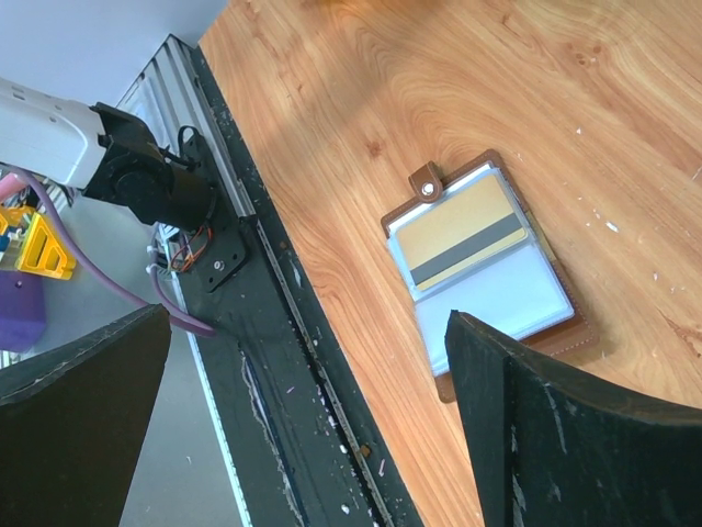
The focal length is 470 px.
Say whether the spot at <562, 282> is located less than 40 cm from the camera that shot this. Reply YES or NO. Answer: YES
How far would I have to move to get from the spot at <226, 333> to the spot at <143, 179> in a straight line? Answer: The spot at <143, 179> lies at a distance from the spot at <226, 333> of about 167 mm.
